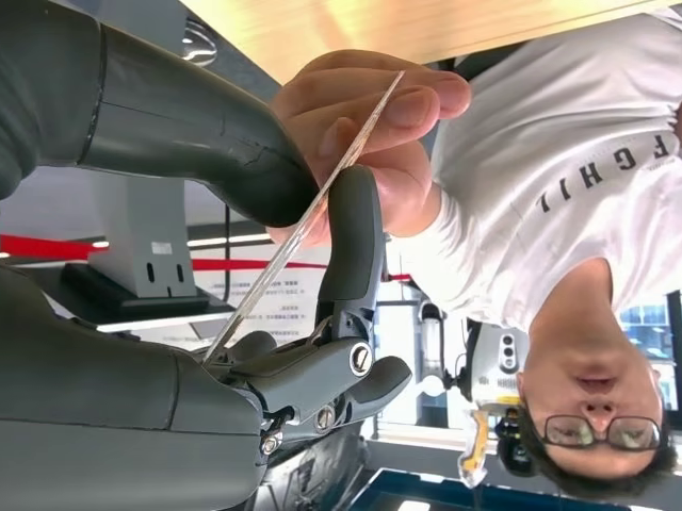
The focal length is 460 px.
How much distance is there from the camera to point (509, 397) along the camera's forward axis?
165.3 centimetres

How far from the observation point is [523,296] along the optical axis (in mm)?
673

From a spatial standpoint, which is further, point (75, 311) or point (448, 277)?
point (75, 311)

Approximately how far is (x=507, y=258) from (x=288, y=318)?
17.229 ft

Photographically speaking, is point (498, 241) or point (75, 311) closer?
point (498, 241)

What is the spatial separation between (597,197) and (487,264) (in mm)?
173

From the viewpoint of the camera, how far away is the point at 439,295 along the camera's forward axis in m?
0.696

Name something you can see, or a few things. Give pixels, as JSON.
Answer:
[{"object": "card", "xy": [290, 246]}]

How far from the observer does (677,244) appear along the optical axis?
0.677 meters

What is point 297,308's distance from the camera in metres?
5.770

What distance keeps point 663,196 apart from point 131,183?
1.030 metres

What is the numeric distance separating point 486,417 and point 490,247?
124.8 centimetres

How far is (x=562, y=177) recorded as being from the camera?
65.7 centimetres

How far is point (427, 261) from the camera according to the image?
65.8 centimetres

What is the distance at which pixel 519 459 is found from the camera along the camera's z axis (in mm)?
1779

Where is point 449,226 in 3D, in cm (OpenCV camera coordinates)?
(14.6, -4.0, 63.7)

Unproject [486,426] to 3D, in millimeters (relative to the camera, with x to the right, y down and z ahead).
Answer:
(531, 629, 1709)
